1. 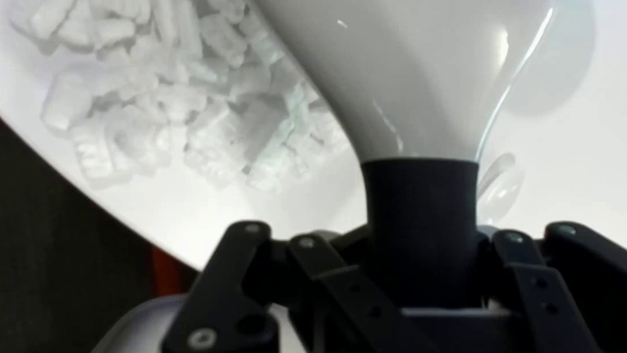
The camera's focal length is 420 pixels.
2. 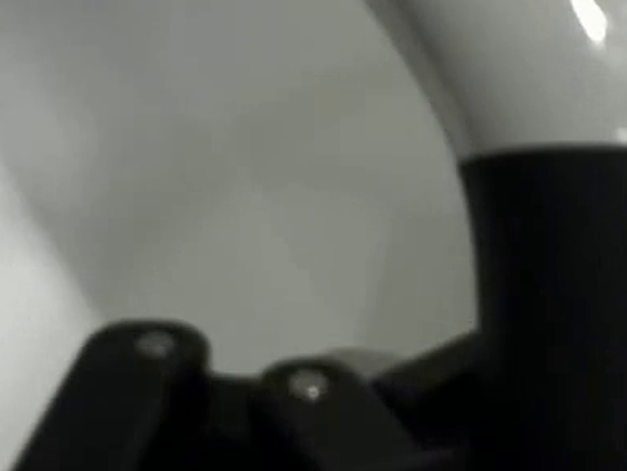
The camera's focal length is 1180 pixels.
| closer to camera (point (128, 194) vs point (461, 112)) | point (461, 112) |
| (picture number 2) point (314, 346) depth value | 21.8 cm |
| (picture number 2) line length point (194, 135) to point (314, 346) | 4.5 cm |
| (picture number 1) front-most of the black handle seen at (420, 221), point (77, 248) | the black handle seen at (420, 221) |
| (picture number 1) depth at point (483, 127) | 12.7 cm |
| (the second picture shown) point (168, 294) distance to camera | 21.6 cm |
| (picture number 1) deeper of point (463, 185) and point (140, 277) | point (140, 277) |
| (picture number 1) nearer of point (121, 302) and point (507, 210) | point (507, 210) |
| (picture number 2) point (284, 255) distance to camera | 22.1 cm |
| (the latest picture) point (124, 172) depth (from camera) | 21.8 cm |
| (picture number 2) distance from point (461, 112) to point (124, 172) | 10.3 cm |
